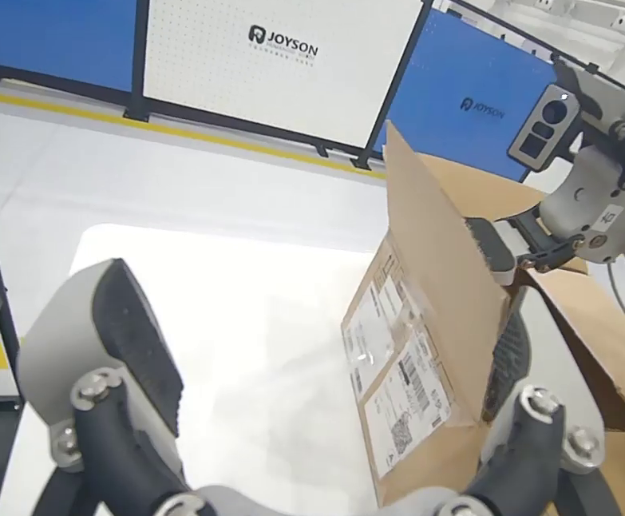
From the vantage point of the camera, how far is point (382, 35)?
7.682 feet

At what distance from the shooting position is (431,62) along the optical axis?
2.484 meters

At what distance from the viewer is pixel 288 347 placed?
45.6 centimetres

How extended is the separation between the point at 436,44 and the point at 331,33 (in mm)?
681

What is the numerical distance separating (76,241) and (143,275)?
3.721 ft

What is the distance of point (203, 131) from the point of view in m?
2.488

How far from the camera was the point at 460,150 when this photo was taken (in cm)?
294.6

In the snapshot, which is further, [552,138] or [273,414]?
[273,414]

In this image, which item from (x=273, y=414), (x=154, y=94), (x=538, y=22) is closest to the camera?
(x=273, y=414)

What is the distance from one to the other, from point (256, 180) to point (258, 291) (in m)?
1.758

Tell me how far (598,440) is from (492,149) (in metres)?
3.327

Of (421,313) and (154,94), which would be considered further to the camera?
(154,94)

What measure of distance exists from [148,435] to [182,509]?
2.5 centimetres

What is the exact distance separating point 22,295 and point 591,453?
4.686 ft

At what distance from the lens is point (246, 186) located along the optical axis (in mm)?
2104

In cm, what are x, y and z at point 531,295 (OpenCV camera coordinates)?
(6.4, 1.1, 10.8)

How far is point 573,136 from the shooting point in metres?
0.283

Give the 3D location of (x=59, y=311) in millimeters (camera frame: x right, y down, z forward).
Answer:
(-59, 12, 88)

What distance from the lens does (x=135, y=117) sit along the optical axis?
2.352 meters

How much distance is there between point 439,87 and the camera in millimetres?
2602

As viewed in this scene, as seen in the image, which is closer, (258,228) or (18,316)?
(18,316)

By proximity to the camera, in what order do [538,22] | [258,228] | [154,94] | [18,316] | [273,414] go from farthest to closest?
[538,22]
[154,94]
[258,228]
[18,316]
[273,414]

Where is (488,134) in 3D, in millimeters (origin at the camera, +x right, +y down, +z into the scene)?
(1348, -945, 2892)
